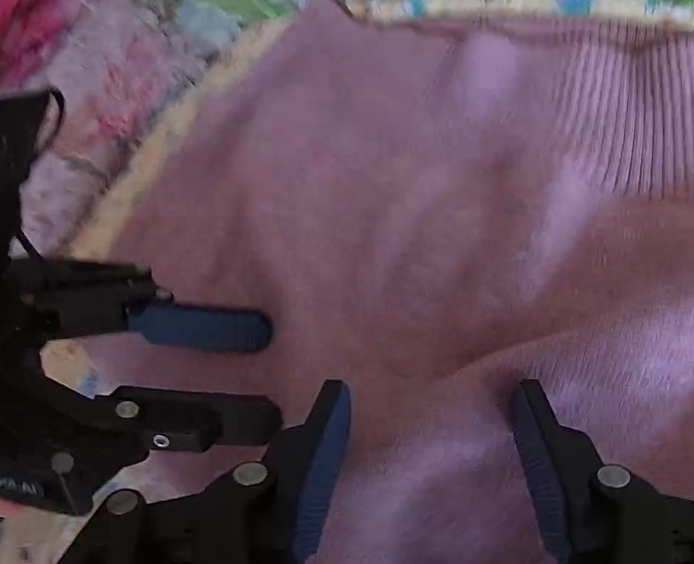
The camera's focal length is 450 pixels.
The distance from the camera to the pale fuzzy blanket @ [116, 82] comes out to four hundred eighty-eight millimetres.
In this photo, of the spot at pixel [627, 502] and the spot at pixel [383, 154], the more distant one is the spot at pixel [383, 154].
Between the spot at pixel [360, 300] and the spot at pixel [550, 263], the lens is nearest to the spot at pixel [550, 263].
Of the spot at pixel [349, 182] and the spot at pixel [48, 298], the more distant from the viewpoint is the spot at pixel [349, 182].
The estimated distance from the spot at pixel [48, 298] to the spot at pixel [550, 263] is one hundred ninety-five millimetres.
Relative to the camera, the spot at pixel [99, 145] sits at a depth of four hundred eighty-one millimetres.
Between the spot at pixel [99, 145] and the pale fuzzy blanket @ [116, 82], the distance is eighty-eight millimetres.
